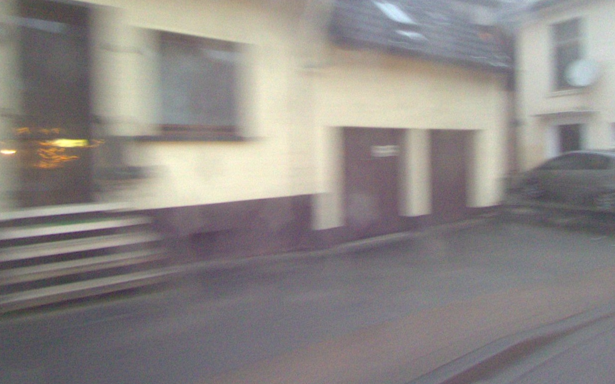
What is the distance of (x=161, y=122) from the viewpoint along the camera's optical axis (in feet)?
20.9

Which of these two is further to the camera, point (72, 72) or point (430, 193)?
point (430, 193)

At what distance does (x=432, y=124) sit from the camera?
10.1m

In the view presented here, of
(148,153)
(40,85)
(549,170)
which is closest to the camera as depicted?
(40,85)

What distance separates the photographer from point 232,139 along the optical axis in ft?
22.7

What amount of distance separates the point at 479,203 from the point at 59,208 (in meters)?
9.09

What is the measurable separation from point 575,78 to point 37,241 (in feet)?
52.7

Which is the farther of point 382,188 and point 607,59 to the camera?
point 607,59

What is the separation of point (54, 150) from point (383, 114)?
5583 mm

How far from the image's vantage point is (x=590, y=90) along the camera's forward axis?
16.1 metres

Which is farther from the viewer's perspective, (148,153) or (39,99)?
(148,153)

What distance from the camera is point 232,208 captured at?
697 cm

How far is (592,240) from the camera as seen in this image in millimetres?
9018

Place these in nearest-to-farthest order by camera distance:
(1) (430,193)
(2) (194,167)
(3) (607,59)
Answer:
(2) (194,167) → (1) (430,193) → (3) (607,59)

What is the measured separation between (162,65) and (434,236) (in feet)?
18.4

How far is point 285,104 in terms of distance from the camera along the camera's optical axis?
757 cm

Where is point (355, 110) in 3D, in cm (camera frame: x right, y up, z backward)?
(83, 136, -857)

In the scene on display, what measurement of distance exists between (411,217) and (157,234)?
17.7ft

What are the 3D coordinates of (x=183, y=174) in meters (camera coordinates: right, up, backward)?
(-1.63, 0.22, -6.49)

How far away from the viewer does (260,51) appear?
7186 millimetres

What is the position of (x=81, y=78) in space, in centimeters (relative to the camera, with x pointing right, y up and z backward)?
(-271, 131, -583)

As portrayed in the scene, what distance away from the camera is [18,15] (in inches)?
208

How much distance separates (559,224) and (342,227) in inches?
215
